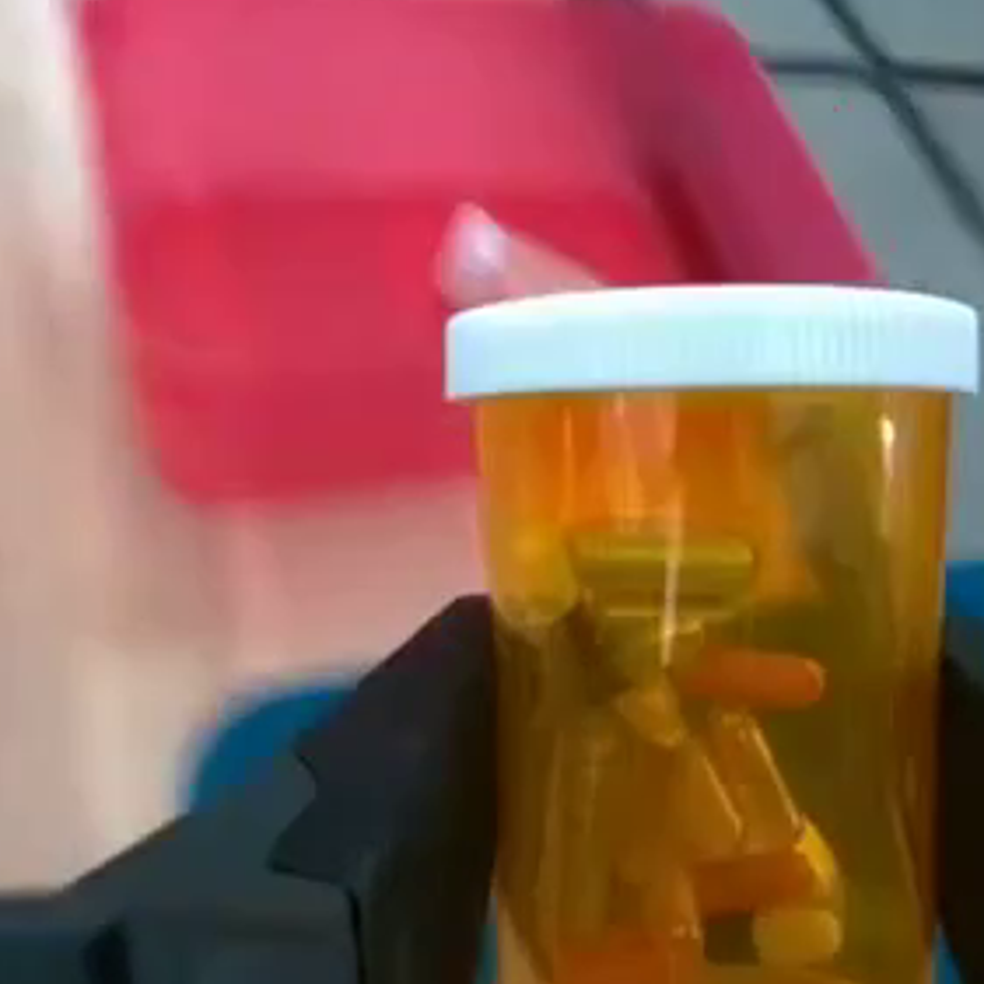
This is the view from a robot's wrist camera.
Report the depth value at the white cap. 8.0 cm.
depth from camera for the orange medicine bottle 8.1 cm.
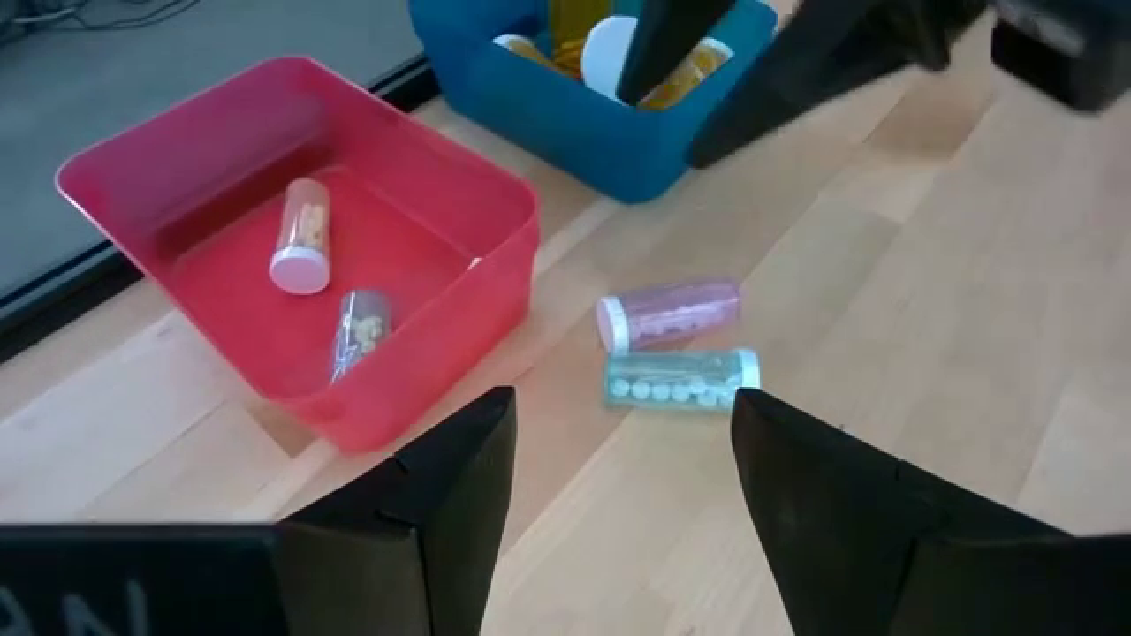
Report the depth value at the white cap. 27.7 cm.
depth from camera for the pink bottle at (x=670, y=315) 25.7 cm.
